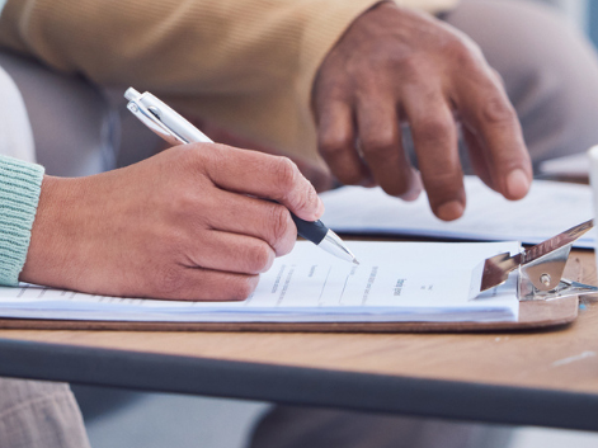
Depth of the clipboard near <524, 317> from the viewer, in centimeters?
75.7cm
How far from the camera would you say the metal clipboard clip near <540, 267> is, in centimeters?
84.2cm
